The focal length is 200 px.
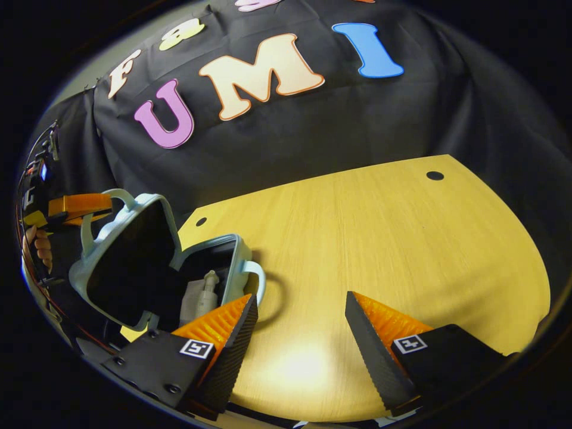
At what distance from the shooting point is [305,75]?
1.513 ft

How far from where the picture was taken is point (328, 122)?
0.571 meters

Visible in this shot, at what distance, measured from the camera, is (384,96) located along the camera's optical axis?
45.3cm

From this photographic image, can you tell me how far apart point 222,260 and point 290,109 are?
575mm

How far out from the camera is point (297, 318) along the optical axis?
0.941 feet

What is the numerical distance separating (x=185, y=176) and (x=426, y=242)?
98.4cm

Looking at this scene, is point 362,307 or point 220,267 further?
point 220,267

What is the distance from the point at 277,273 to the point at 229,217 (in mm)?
390

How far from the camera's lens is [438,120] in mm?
435

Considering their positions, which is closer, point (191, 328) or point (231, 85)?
point (191, 328)

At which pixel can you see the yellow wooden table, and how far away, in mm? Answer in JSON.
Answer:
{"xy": [395, 238], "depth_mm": 340}

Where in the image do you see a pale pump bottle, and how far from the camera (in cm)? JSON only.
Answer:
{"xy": [201, 297], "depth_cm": 35.2}

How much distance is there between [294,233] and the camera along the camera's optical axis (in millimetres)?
480

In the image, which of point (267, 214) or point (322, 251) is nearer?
point (322, 251)

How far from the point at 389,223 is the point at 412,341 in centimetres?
36.7

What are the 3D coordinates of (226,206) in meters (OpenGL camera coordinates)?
(-0.259, 0.040, -0.808)

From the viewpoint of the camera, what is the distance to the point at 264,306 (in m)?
0.332

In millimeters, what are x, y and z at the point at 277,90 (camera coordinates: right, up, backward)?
(-36, 471, -514)

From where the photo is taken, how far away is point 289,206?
0.601 metres
